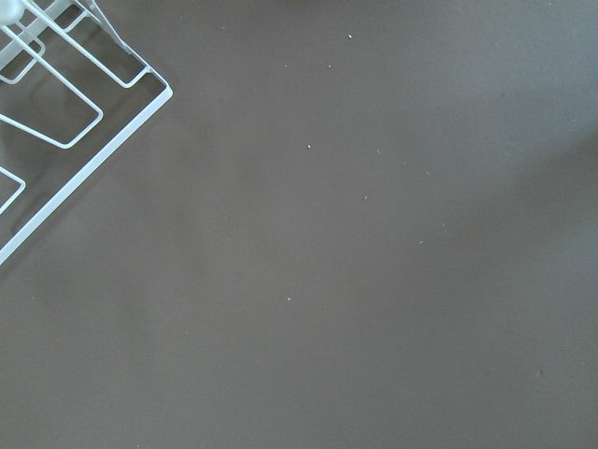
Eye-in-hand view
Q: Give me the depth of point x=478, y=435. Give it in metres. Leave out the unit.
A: 0.349
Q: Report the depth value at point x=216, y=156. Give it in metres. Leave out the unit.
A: 0.375
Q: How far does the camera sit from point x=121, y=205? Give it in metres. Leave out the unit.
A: 0.368
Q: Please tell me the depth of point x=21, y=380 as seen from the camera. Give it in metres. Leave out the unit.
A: 0.347
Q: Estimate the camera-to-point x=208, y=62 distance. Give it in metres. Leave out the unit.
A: 0.386
